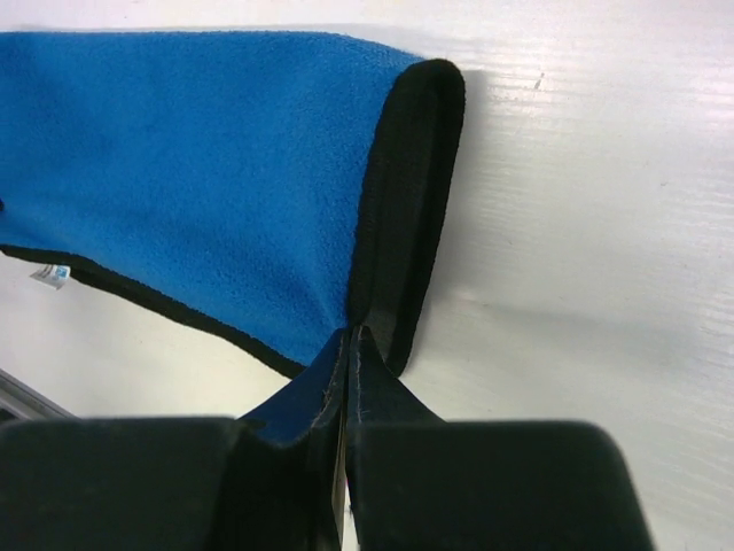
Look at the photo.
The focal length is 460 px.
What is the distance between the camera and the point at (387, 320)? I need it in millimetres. 178 mm
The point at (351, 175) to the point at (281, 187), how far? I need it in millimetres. 34 mm
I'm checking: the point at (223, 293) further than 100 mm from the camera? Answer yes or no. yes
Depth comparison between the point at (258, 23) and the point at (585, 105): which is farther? the point at (258, 23)
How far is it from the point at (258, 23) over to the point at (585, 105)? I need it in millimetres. 134 mm
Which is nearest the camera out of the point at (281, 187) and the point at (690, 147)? the point at (690, 147)
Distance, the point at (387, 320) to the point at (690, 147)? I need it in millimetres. 113 mm
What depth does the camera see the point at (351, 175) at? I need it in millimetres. 150 mm
